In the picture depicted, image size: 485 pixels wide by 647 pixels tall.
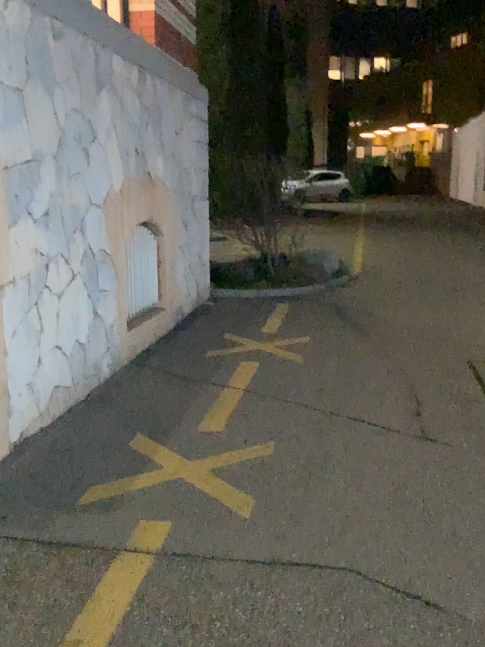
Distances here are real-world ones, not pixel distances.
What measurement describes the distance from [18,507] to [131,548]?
25.8 inches

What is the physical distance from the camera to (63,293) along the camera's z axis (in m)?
4.82

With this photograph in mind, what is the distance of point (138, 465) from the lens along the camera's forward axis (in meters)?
3.99

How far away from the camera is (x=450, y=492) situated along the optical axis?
3.70 meters

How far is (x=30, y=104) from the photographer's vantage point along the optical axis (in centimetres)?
433

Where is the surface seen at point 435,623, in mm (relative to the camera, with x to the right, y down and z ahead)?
(654, 1015, 2640)

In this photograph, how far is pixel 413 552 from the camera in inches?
123

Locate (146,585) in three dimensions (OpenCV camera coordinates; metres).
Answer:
(-0.35, 0.96, 2.85)

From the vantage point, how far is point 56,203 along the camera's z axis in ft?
15.3

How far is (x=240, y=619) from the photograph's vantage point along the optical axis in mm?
2650

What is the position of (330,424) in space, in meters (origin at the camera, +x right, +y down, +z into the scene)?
(0.52, 0.59, 4.66)

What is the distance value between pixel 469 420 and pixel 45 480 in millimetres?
2514

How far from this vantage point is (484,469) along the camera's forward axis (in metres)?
3.99

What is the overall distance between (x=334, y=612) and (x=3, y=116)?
2.84m

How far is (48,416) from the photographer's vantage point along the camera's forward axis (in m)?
4.65
